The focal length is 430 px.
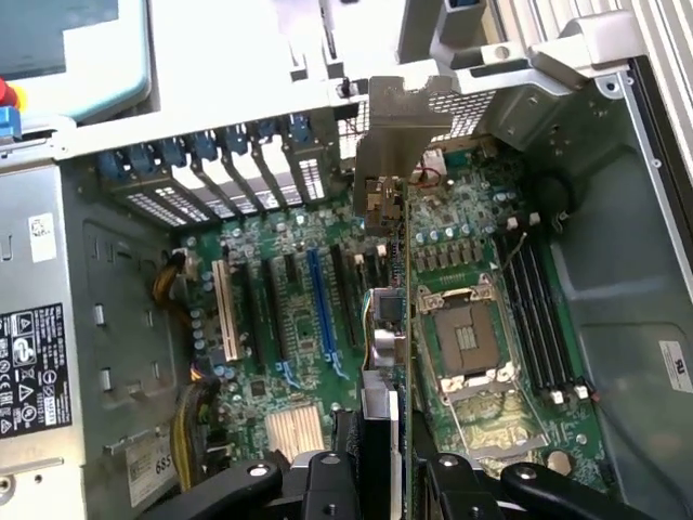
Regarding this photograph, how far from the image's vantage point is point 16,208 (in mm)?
236

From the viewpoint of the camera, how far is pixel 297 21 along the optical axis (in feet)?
1.423

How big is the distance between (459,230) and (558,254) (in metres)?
0.086

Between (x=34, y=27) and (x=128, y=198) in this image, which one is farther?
(x=34, y=27)

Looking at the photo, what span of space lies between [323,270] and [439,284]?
10.2 centimetres

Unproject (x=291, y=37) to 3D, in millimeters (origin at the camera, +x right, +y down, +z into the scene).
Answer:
(-55, -231, 430)

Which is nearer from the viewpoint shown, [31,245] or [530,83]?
[31,245]

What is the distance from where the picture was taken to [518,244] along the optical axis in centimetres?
37.3

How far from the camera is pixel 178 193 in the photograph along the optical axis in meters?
0.305

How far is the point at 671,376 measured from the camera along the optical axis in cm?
25.7

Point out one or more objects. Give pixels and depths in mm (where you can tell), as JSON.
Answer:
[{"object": "green motherboard", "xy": [249, 391], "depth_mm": 361}, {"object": "square CPU socket", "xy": [468, 336], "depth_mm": 365}, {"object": "gpu", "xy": [388, 336]}]

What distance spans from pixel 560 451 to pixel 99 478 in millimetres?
333

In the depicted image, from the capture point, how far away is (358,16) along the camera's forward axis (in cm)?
43.3

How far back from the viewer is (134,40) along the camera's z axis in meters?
0.410

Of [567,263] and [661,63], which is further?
[567,263]

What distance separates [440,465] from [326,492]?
28mm

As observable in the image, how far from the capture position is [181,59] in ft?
1.412

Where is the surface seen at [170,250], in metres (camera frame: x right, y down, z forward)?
(-0.156, -0.013, 0.378)
